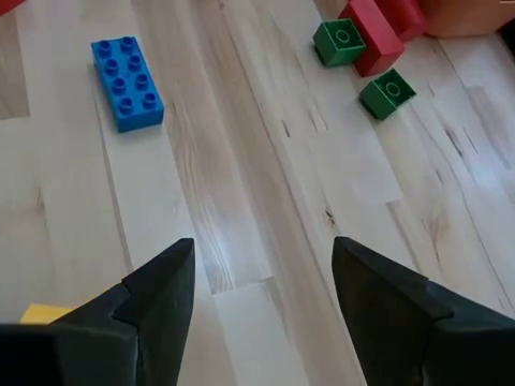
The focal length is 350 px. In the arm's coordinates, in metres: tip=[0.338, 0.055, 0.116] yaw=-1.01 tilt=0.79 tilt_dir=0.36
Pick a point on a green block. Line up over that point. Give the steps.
Green block: at (338, 43)
Spot straight below the gripper: (207, 300)
Gap right in the image ≈ 0.104 m
Gap up in the image ≈ 0.214 m
Image right, in the arm's axes = (cos(yaw), sin(yaw)) = (cos(-1.01), sin(-1.01)) = (0.532, -0.847)
Image up, in the arm's axes = (-sin(yaw), cos(yaw)) = (0.847, 0.532)
Move = gap right × image right + gap up × image up = 0.104 × (0.532, -0.847) + 0.214 × (0.847, 0.532) = (0.237, 0.026) m
Goal = tip + move = (0.338, 0.055) + (0.237, 0.026) = (0.575, 0.081) m
Length of the move = √(0.237² + 0.026²) = 0.238 m
Lined up already (within 0.02 m)? 0.238 ≥ 0.02, so no
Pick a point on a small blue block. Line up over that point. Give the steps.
Small blue block: at (135, 102)
Spot straight below the gripper: (207, 300)
Gap right in the image ≈ -0.057 m
Gap up in the image ≈ 0.124 m
Image right, in the arm's axes = (cos(yaw), sin(yaw)) = (cos(-1.01), sin(-1.01)) = (0.532, -0.847)
Image up, in the arm's axes = (-sin(yaw), cos(yaw)) = (0.847, 0.532)
Move = gap right × image right + gap up × image up = -0.057 × (0.532, -0.847) + 0.124 × (0.847, 0.532) = (0.075, 0.114) m
Goal = tip + move = (0.338, 0.055) + (0.075, 0.114) = (0.413, 0.169) m
Length of the move = √(0.075² + 0.114²) = 0.136 m
Lined up already (within 0.02 m)? 0.136 ≥ 0.02, so no
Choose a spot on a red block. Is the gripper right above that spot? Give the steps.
Red block: at (384, 49)
Spot straight below the gripper: (207, 300)
Gap right in the image ≈ 0.141 m
Gap up in the image ≈ 0.206 m
Image right, in the arm's axes = (cos(yaw), sin(yaw)) = (cos(-1.01), sin(-1.01)) = (0.532, -0.847)
Image up, in the arm's axes = (-sin(yaw), cos(yaw)) = (0.847, 0.532)
Move = gap right × image right + gap up × image up = 0.141 × (0.532, -0.847) + 0.206 × (0.847, 0.532) = (0.249, -0.010) m
Goal = tip + move = (0.338, 0.055) + (0.249, -0.010) = (0.587, 0.045) m
Length of the move = √(0.249² + (-0.010)²) = 0.249 m
Lined up (within 0.02 m)? 0.249 ≥ 0.02, so no
